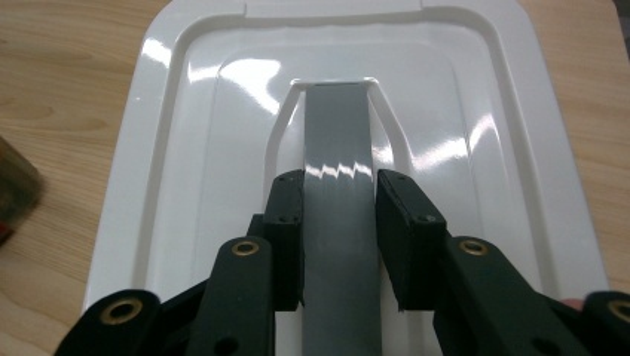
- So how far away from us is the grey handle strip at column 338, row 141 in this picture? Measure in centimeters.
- 12.2 cm
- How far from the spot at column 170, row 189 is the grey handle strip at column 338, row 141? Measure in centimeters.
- 9.9 cm
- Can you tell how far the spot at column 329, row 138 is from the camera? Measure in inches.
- 4.8 in
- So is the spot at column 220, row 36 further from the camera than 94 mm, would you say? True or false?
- True
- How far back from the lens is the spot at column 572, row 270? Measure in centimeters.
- 11.4 cm
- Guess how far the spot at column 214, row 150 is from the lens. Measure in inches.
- 6.9 in
